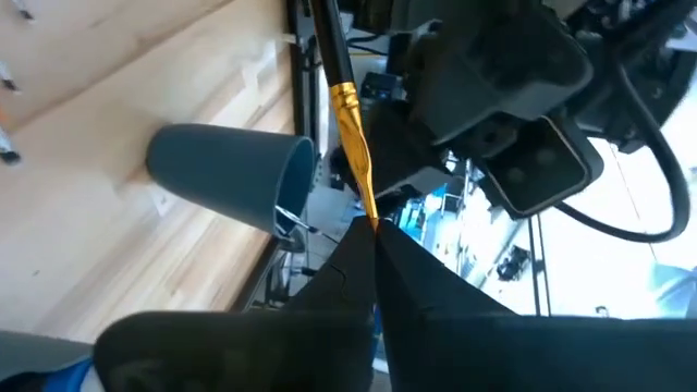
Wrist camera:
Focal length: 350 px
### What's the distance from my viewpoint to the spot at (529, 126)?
Maybe 19.1 cm.

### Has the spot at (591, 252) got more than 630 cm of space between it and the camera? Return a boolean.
false

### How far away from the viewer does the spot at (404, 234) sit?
9.2 cm.

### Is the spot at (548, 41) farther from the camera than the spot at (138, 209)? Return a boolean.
false

